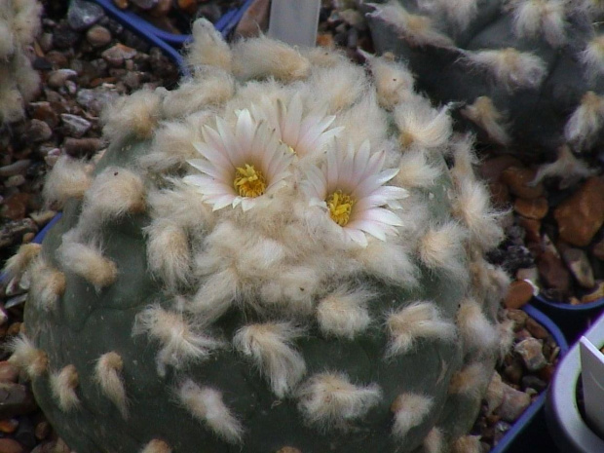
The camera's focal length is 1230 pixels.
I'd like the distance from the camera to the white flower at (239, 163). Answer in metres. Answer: It's roughly 0.251 m from the lens.
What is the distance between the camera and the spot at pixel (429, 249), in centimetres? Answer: I'd estimate 25.5 cm.
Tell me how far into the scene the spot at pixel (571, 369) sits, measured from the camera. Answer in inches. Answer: Depth: 12.0 in.
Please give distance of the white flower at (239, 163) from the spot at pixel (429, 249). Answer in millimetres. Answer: It's about 43 mm.
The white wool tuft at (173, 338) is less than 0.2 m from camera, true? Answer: No
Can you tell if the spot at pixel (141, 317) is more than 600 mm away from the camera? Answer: No
